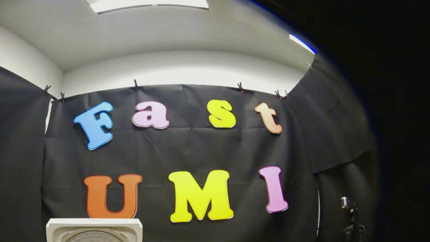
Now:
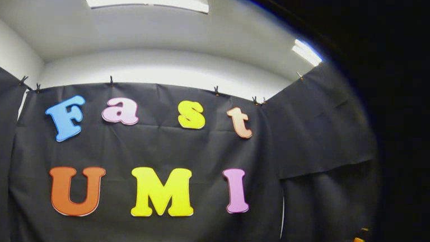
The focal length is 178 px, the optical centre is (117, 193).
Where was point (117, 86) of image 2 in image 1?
[143, 90]
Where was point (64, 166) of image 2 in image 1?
[98, 175]
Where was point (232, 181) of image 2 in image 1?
[269, 179]
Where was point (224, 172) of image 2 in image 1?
[261, 171]
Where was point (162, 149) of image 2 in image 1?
[197, 151]
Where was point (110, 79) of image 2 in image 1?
[135, 83]
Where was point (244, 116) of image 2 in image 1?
[272, 111]
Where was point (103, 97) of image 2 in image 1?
[131, 102]
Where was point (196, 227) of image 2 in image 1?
[237, 230]
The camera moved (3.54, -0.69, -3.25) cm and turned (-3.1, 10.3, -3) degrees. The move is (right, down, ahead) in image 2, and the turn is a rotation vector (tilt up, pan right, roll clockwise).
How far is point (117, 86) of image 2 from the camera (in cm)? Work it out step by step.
Same point in image 1: (143, 90)
Lens distortion: too large to triangulate
Estimated depth ≈ 101.8 cm
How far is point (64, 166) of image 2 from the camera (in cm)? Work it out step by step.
Same point in image 1: (98, 175)
Lens distortion: too large to triangulate
Estimated depth ≈ 98.7 cm
